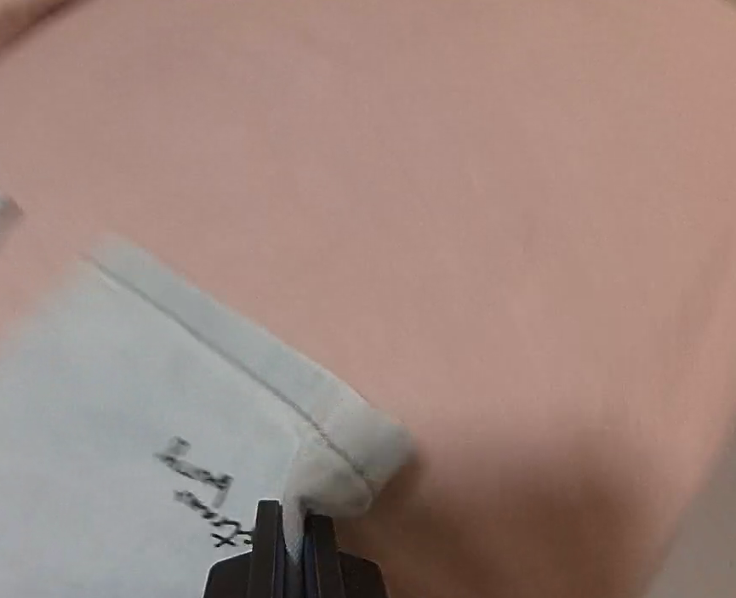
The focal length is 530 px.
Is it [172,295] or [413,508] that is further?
[172,295]

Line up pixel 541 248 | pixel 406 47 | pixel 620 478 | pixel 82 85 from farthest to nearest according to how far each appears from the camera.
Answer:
pixel 82 85
pixel 406 47
pixel 541 248
pixel 620 478

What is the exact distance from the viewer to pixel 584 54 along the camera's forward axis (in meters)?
0.226

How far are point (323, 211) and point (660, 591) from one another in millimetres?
155

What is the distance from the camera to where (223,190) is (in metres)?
0.200

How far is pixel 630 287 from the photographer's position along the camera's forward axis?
146mm

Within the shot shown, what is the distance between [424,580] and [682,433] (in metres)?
0.078

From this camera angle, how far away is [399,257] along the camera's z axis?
0.165 m

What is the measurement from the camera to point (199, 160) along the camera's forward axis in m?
0.217

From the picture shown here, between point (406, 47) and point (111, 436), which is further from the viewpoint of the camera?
point (406, 47)

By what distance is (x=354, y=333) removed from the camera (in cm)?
15.1

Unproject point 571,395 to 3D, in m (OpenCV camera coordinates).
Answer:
(0.054, 0.024, 0.130)

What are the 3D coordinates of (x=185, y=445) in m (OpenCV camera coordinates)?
(-0.050, 0.040, 0.135)

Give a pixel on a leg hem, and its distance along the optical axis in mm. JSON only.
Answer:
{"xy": [345, 453], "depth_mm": 126}

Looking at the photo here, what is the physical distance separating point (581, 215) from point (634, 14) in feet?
0.628

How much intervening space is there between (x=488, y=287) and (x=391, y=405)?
4.6 centimetres

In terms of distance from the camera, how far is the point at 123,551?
0.119 m

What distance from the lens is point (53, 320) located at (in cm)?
17.4
